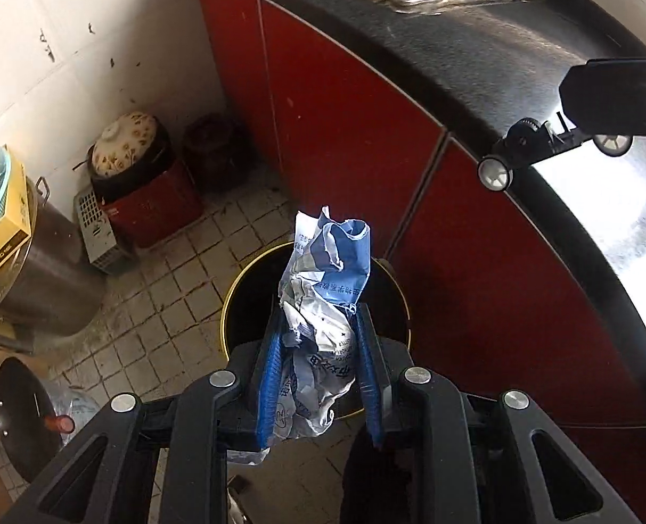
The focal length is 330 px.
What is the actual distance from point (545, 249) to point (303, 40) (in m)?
0.392

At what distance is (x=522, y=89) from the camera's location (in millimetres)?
207

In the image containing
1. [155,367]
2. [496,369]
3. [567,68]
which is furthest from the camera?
[155,367]

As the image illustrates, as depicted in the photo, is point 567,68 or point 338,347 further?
point 567,68

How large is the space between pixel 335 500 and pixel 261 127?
3.403ft

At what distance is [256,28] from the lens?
46.8 centimetres

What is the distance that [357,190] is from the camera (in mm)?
534

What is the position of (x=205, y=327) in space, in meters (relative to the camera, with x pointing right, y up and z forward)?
(-0.340, -0.197, 0.901)

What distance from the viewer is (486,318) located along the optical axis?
0.391 meters

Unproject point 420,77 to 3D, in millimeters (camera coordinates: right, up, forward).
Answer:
(76, 139, 214)

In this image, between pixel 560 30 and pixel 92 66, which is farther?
pixel 92 66

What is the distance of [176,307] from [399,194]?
773mm

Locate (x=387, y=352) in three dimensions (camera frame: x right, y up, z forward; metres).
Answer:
(0.020, -0.028, 0.095)

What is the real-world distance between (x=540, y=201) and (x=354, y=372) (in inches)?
6.89

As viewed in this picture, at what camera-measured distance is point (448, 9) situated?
10.02 inches

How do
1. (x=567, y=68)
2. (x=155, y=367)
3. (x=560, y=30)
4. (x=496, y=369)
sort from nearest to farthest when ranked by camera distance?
(x=567, y=68) < (x=560, y=30) < (x=496, y=369) < (x=155, y=367)

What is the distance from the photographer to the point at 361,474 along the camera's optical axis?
2.055ft

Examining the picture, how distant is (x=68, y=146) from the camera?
2.385 ft

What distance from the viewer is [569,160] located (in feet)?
0.599

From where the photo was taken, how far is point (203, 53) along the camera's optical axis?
0.783 meters

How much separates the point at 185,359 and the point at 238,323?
21.16 inches

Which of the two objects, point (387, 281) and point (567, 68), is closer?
point (567, 68)

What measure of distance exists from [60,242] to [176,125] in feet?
1.760
